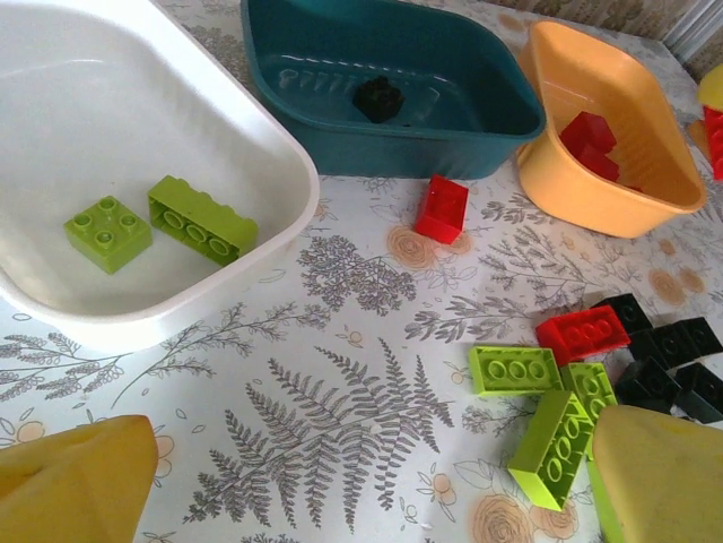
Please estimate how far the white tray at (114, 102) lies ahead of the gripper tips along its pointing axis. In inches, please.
Approx. 10.4 in.
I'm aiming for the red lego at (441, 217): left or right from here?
Right.
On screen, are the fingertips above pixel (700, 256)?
No.
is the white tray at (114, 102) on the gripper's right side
No.
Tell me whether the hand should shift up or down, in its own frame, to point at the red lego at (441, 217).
Down.
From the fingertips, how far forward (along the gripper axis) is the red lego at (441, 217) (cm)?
Approx. 24.6 cm.
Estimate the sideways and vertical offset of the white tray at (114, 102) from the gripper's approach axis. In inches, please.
Left 7.2 in and up 1.8 in.
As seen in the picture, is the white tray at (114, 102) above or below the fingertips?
Above.
